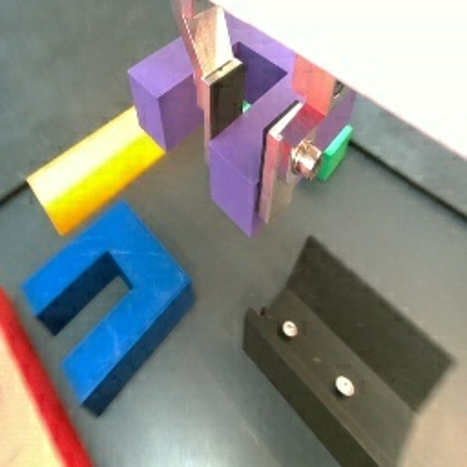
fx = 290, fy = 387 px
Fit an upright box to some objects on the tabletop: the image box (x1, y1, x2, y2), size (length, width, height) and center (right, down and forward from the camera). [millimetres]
1. blue U-shaped block: [24, 202, 193, 414], [100, 98, 31], [-102, 41, 240] mm

